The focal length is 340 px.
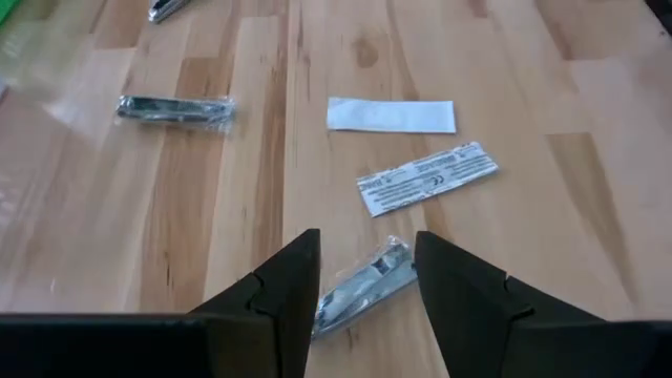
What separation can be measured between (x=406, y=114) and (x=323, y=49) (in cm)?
9.4

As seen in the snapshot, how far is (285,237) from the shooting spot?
0.675 ft

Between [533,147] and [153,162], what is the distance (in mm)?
262

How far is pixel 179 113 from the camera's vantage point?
0.242 metres

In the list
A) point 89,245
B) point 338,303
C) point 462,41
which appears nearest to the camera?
point 338,303

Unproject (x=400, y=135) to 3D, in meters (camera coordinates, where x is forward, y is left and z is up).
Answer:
(0.238, -0.044, 0.039)

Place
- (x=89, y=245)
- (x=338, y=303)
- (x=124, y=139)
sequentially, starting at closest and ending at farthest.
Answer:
(x=338, y=303) < (x=89, y=245) < (x=124, y=139)

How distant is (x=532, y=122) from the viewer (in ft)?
0.789

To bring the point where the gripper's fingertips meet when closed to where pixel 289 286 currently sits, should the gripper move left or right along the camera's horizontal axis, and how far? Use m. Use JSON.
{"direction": "left", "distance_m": 0.020}

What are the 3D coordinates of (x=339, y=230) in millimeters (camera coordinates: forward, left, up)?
(207, -1, -23)

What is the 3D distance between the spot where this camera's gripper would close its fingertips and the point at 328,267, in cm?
9.2

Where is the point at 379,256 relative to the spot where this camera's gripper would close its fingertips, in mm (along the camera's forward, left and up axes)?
(87, -14, -18)

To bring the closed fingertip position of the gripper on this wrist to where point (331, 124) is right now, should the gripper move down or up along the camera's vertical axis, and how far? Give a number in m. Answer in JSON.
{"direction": "up", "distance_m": 0.068}

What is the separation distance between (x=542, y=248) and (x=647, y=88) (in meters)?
0.166

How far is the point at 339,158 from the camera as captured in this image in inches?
9.10

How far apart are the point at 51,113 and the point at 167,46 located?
103 mm

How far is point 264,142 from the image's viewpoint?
23.9 centimetres

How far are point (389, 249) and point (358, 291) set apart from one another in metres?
0.031

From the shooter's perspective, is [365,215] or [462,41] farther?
[462,41]

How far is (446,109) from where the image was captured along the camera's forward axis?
24.6 centimetres

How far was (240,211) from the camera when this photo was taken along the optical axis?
0.215 meters

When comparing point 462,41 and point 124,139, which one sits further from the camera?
point 462,41

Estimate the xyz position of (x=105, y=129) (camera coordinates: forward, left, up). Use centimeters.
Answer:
(24.9, 17.2, 4.6)

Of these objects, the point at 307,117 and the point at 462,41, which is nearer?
the point at 307,117

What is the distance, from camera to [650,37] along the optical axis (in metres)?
0.277

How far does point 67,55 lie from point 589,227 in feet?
1.367

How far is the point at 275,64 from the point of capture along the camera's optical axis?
275 millimetres
